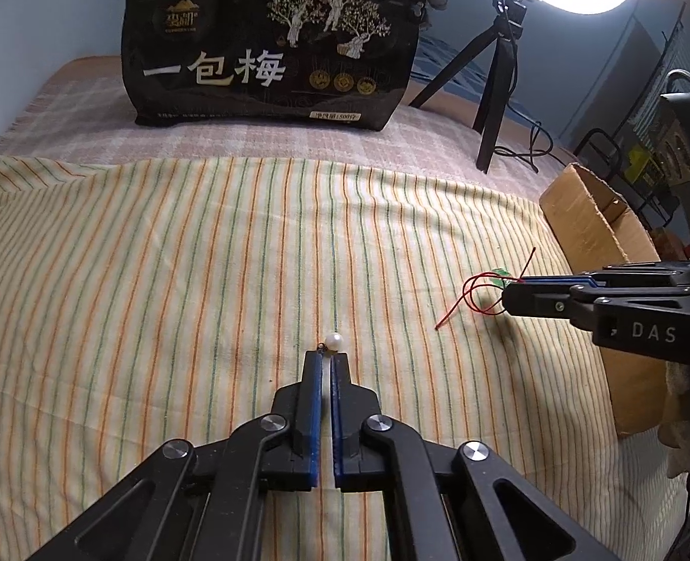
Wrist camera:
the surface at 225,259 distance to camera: 147 millimetres
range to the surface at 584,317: 105 millimetres
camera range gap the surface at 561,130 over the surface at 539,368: 1430 millimetres
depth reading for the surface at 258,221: 165 millimetres
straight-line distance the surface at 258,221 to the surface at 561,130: 2357 millimetres
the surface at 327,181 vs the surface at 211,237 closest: the surface at 211,237
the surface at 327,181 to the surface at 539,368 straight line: 186 millimetres
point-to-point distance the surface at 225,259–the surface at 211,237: 16 millimetres
